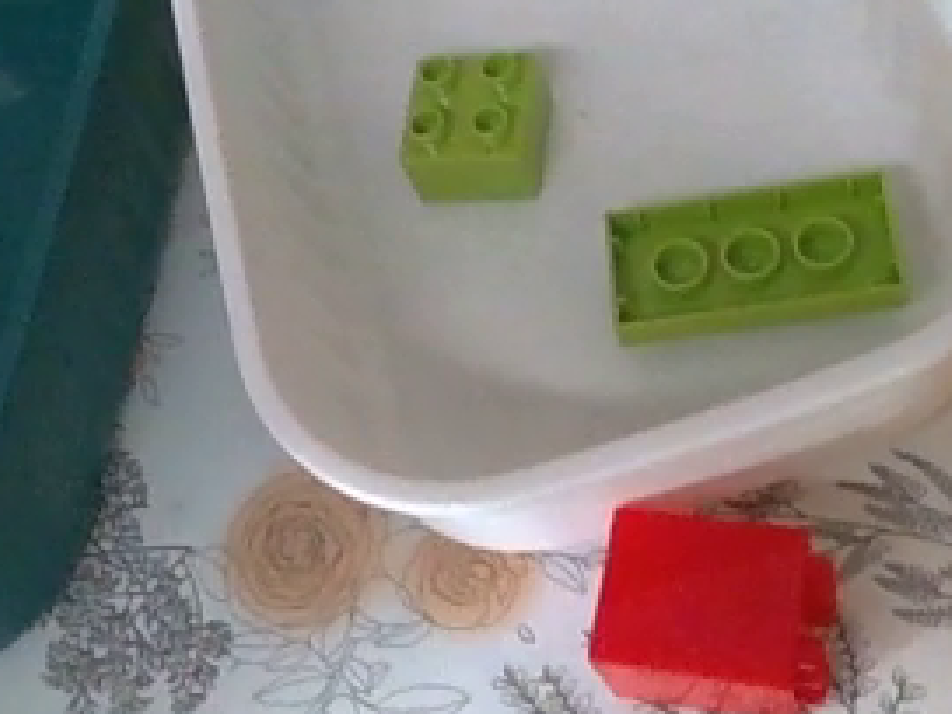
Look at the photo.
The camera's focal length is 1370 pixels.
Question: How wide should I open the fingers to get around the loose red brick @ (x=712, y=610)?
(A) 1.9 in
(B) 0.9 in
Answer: (A) 1.9 in

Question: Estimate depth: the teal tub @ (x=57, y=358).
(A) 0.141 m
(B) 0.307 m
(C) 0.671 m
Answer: (B) 0.307 m

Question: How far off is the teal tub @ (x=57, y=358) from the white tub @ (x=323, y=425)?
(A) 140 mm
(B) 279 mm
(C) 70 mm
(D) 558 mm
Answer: (C) 70 mm

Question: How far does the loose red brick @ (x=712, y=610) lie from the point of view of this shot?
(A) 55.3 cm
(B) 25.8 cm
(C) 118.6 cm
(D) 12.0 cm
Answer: (B) 25.8 cm

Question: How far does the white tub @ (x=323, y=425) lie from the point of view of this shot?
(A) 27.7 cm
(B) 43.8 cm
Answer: (A) 27.7 cm

